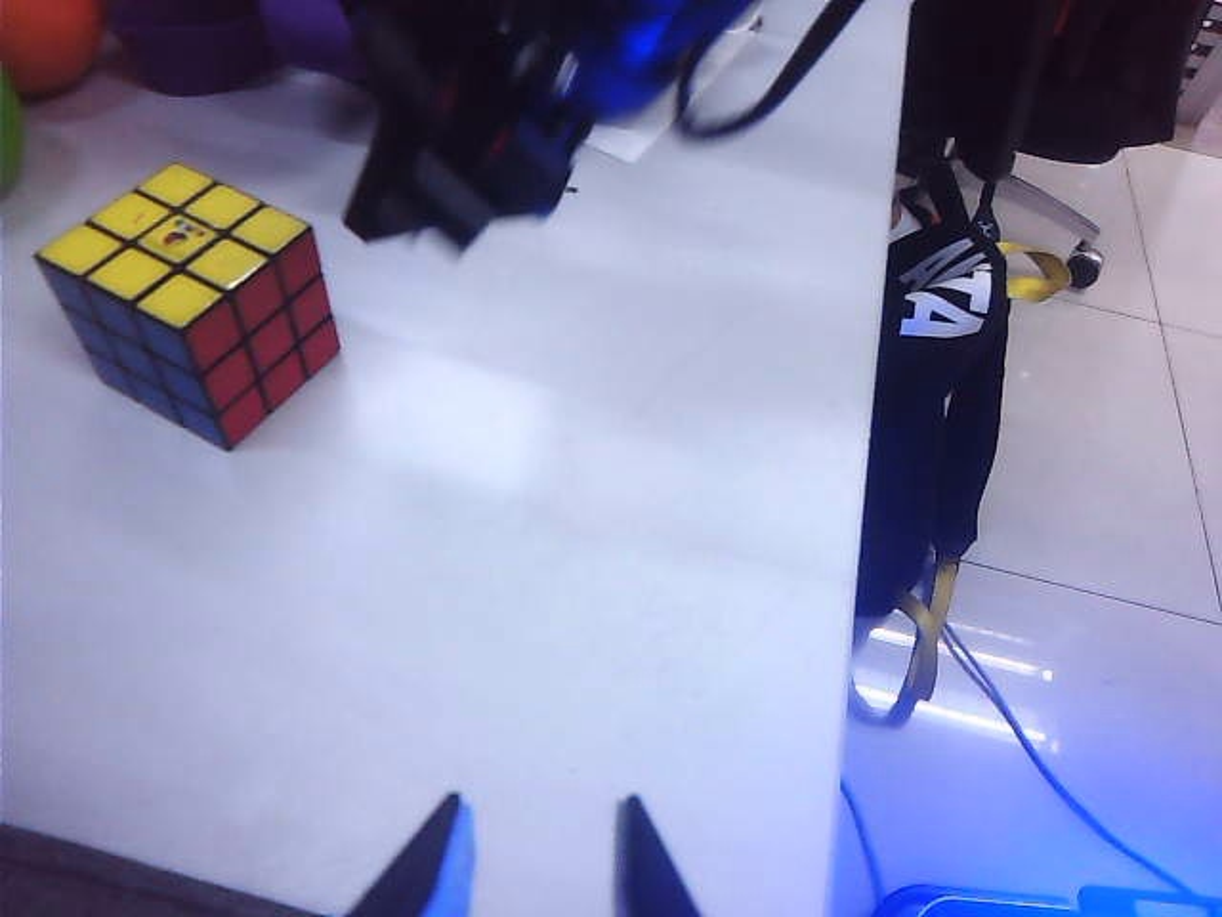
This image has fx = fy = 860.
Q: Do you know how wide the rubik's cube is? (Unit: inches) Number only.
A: 3.4
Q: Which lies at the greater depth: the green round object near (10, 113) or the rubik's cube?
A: green round object
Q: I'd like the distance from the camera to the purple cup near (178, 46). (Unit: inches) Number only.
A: 15.0
